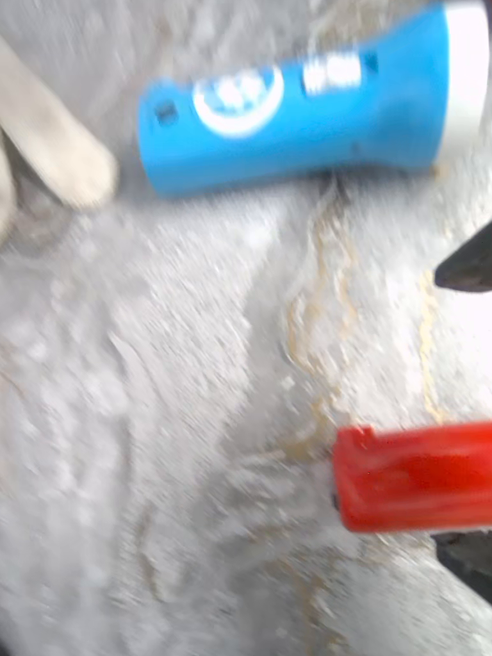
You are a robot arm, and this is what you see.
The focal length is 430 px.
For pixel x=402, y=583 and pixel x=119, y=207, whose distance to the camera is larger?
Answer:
pixel x=119, y=207
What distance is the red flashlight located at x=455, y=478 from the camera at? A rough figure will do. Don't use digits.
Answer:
thirteen centimetres
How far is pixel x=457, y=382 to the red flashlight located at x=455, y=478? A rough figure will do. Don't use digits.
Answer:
five centimetres
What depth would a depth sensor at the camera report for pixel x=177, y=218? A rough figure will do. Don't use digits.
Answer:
twenty centimetres
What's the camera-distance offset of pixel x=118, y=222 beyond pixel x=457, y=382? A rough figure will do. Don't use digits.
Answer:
three centimetres
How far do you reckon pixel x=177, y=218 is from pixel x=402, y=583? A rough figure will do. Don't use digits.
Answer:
eighteen centimetres
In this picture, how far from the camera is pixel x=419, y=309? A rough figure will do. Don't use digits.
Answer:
eighteen centimetres
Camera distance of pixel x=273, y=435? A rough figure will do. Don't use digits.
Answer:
seventeen centimetres
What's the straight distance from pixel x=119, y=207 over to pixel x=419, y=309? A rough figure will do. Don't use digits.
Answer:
thirteen centimetres
